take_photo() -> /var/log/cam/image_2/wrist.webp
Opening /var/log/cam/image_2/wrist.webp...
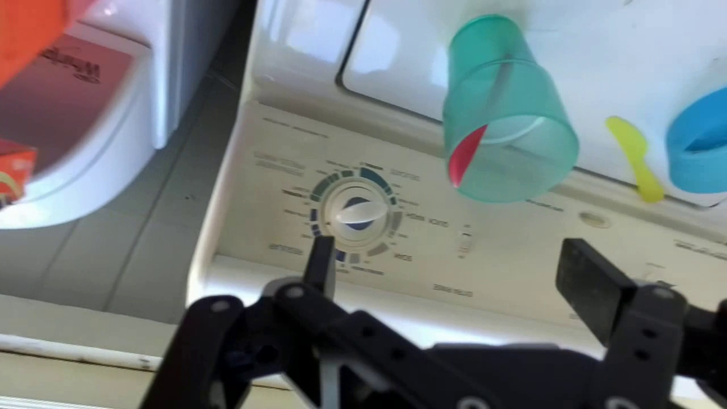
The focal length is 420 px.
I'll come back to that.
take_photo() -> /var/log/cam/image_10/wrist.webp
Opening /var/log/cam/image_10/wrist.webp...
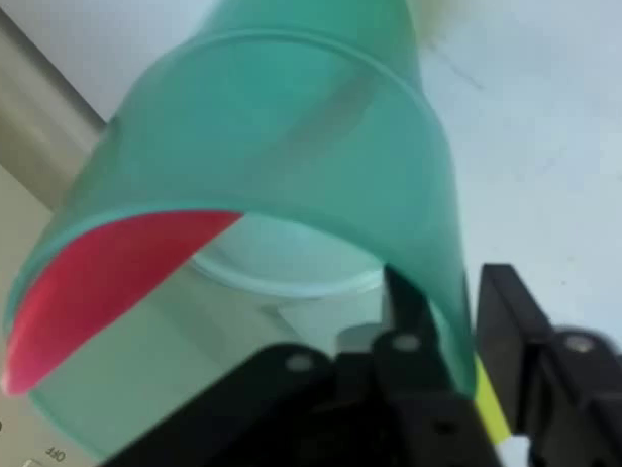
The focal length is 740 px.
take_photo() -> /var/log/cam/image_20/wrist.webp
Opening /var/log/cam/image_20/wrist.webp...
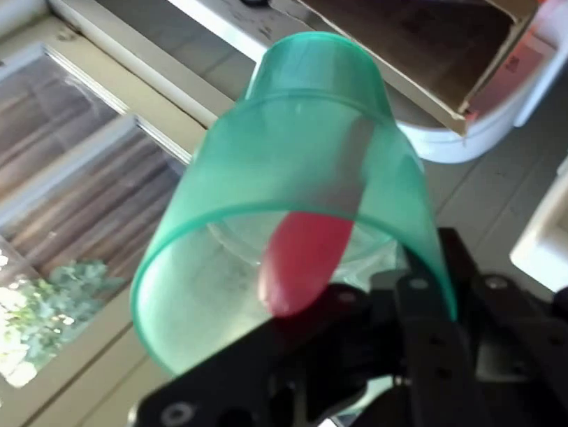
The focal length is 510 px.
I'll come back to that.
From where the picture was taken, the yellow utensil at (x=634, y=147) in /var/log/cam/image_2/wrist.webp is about 453 mm away.
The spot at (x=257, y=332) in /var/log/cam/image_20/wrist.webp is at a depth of 108 mm.
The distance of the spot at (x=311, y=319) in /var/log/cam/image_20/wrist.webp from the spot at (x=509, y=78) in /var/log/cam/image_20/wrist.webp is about 527 mm.
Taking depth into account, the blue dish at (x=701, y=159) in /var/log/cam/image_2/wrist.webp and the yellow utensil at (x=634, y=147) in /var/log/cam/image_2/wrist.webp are 74 mm apart.
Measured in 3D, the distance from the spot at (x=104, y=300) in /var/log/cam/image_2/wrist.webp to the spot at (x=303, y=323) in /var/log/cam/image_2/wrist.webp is 544 mm.
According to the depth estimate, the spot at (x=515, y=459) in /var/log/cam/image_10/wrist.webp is 380 mm from the camera.
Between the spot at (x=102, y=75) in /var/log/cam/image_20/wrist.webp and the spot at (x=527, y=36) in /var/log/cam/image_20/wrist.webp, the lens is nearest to the spot at (x=527, y=36) in /var/log/cam/image_20/wrist.webp.
